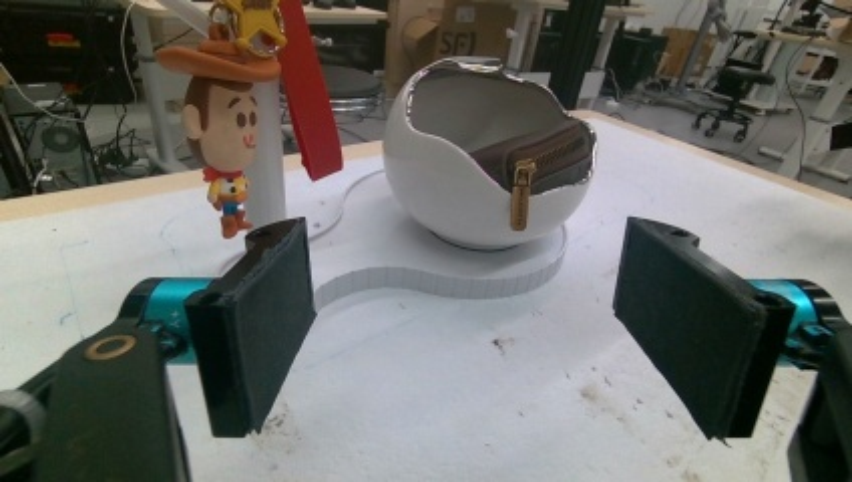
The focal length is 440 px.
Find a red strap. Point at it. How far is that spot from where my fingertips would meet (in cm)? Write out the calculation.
Where the fingertips would meet: pixel (463, 269), depth ≈ 11.4 cm
Red strap: pixel (302, 81), depth ≈ 18.8 cm
Ahead = object depth - fingertip depth = 18.8 - 11.4 = 7.4 cm
Right of the fingertips ≈ -6.3 cm
Down from the fingertips ≈ -7.6 cm
Straight-line distance = sqrt(ahead^2 + right^2 + down^2) = sqrt(7.4^2 + (-6.3)^2 + (-7.6)^2) = 12.3 cm
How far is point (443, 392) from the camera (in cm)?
20.3
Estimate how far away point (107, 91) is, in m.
1.983
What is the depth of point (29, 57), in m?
1.854
